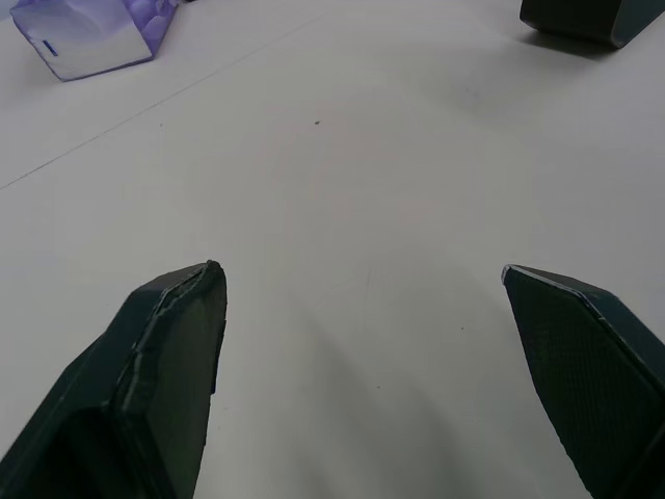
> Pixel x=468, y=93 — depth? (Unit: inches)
Roughly 9.0 in
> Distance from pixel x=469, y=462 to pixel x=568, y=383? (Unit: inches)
Roughly 1.9 in
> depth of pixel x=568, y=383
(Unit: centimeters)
Roughly 7.5 cm
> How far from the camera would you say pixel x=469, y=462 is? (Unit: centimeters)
Roughly 11.1 cm
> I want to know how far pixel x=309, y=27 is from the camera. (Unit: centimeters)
Roughly 33.4 cm
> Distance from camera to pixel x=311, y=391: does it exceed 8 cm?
Yep
